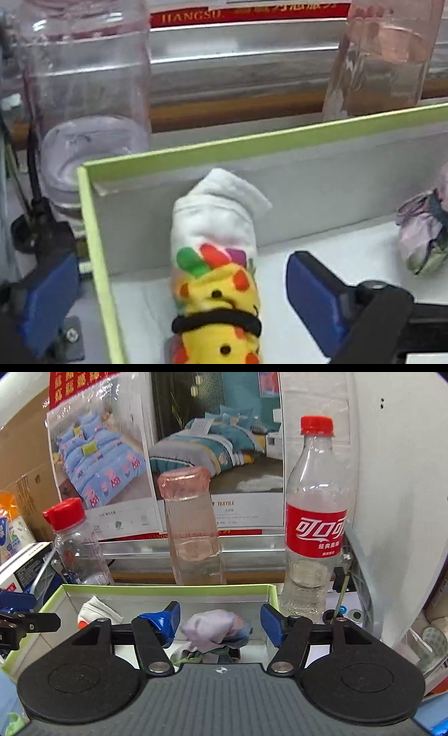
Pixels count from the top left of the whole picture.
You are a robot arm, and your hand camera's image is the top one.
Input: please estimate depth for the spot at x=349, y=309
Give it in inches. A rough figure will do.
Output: 4
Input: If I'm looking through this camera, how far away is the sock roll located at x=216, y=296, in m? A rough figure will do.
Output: 0.22
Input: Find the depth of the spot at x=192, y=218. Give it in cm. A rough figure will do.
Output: 23
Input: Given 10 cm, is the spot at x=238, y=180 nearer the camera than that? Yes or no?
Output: No
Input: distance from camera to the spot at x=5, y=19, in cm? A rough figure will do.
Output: 23
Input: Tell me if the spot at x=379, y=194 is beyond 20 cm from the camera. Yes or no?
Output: Yes
